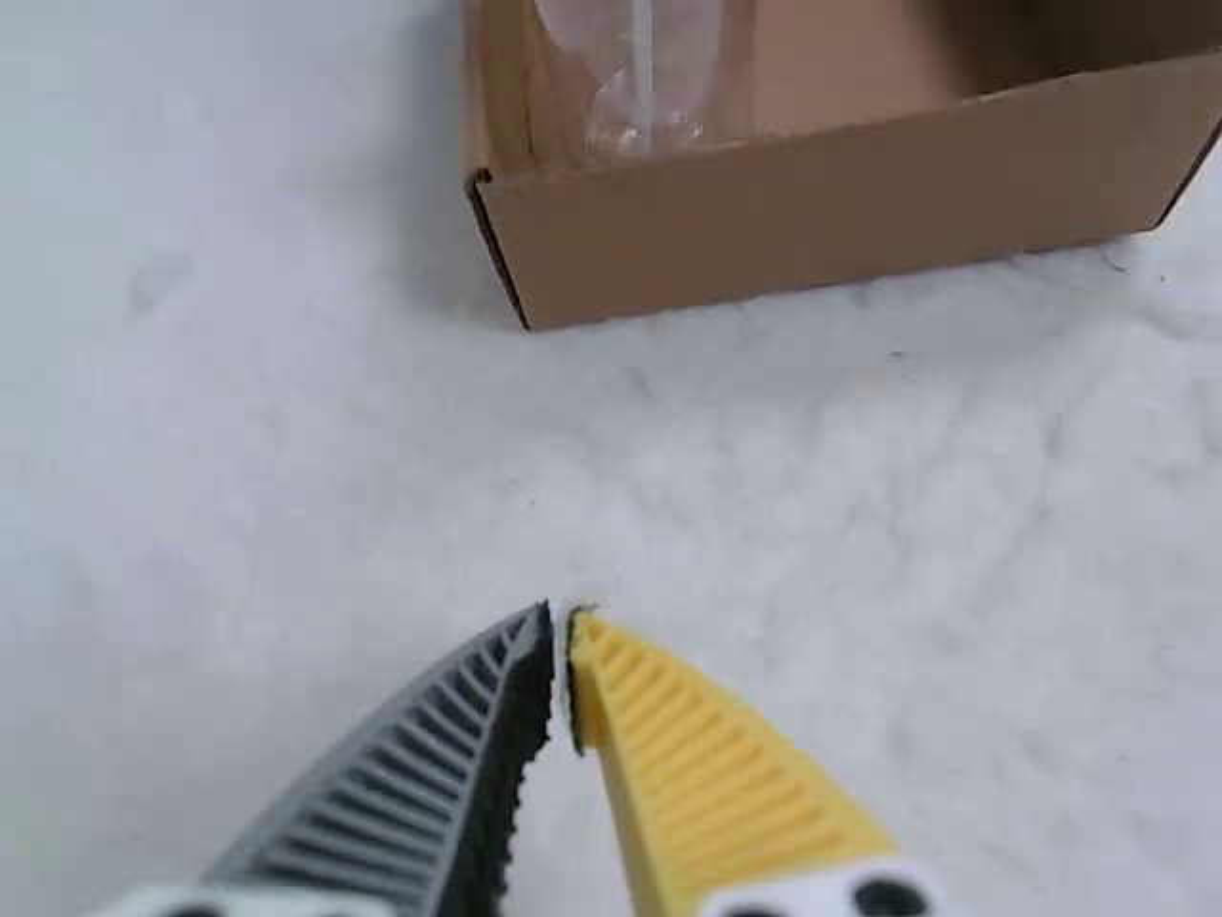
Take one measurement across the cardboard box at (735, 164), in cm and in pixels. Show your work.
Actual span: about 15.4 cm
Edges: (468, 164), (1198, 164)
Span in the image = 1198 - 468 = 730 px
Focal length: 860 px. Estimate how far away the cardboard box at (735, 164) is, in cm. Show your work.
Depth = focal length * actual span / span in the image = 860 * 15.4 / 730 = 18.1 cm
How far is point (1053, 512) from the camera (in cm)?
18.1
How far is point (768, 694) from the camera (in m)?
0.17
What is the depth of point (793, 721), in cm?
16.7
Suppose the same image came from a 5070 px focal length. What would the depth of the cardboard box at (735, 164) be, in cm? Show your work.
Depth = focal length * actual span / span in the image = 5070 * 15.4 / 730 = 107.0 cm
